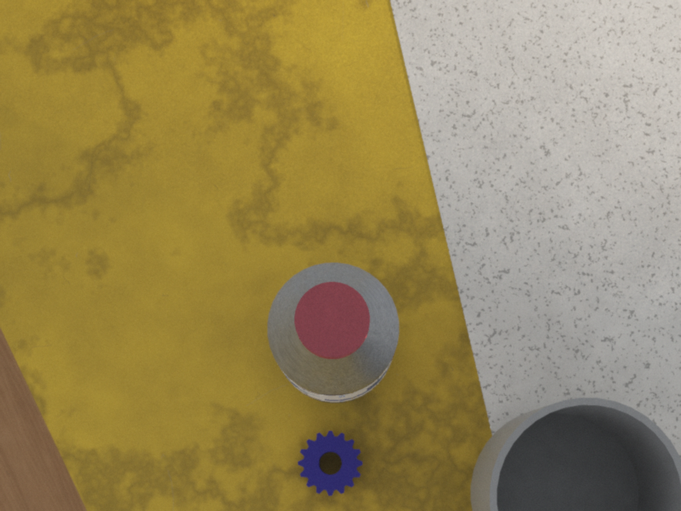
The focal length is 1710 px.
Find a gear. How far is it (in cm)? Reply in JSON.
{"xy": [316, 456], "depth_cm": 79.2}
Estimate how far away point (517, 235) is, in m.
0.821
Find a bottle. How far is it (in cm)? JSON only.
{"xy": [333, 331], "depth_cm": 67.8}
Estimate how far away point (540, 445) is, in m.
0.804
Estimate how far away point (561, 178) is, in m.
0.824
